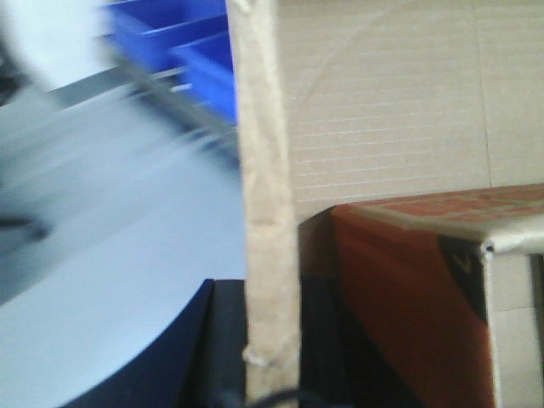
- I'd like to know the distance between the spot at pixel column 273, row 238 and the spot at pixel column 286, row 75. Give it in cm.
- 19cm
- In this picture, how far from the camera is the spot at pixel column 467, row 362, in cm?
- 11cm
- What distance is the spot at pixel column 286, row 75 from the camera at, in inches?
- 10in
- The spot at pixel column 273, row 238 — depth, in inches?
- 3in
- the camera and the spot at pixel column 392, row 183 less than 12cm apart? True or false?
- false
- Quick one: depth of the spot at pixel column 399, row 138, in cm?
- 25cm
